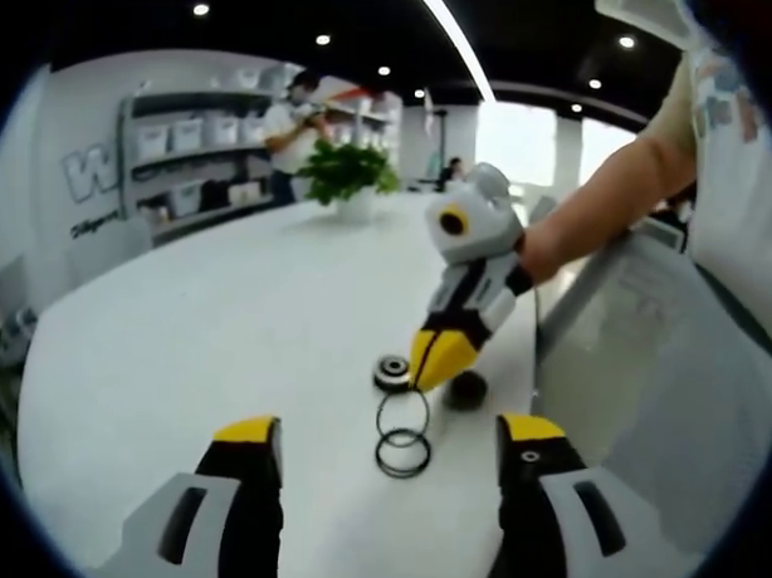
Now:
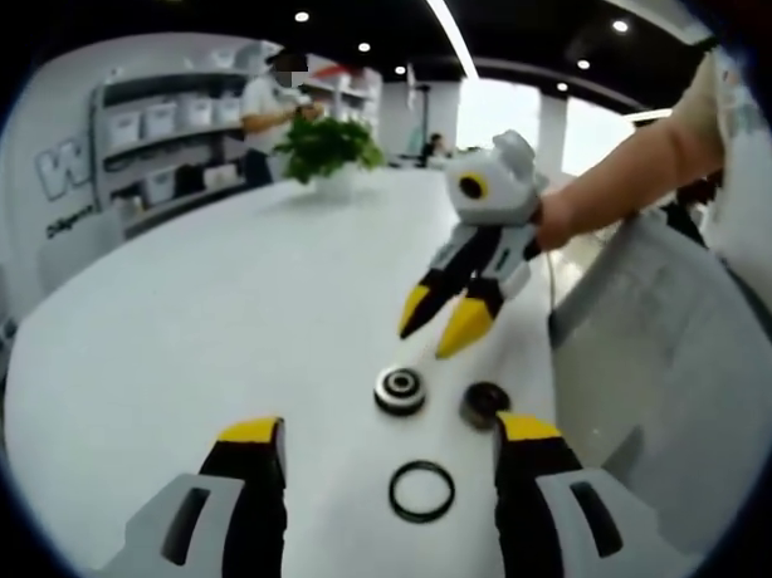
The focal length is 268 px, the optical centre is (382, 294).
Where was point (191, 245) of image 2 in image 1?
[219, 256]
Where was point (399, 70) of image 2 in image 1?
[418, 94]
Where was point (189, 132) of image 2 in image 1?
[215, 149]
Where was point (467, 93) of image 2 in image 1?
[484, 117]
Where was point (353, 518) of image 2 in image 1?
[345, 474]
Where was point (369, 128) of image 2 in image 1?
[386, 154]
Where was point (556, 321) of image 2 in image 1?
[543, 331]
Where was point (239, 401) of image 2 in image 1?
[259, 380]
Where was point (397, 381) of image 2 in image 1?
[392, 365]
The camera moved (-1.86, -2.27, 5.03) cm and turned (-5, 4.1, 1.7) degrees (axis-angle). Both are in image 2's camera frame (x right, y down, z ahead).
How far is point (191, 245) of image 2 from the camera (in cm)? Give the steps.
Same point in image 1: (219, 256)
Lens distortion: too large to triangulate
Depth ~ 53.9 cm
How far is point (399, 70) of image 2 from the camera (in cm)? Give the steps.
Same point in image 1: (418, 94)
Lens distortion: too large to triangulate
Depth ~ 366.2 cm
